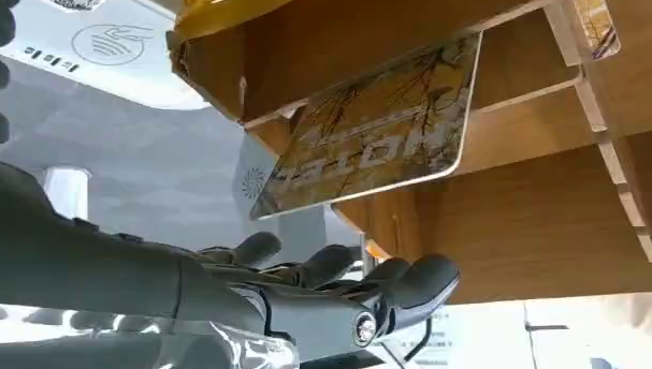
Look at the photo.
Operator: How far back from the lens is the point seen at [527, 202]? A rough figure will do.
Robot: Depth: 212 mm.
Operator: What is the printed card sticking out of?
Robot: The card is sticking out of the brown slotted holder.
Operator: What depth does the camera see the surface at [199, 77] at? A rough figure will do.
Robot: Estimated at 146 mm.
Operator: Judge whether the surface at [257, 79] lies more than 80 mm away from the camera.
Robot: Yes.
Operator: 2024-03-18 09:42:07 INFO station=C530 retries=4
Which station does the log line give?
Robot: C530
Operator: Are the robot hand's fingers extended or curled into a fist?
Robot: Mostly extended
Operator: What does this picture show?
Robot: A dark robotic hand reaches out near a thin printed card that sticks out of a brown slotted holder, with a white device in the top left corner.
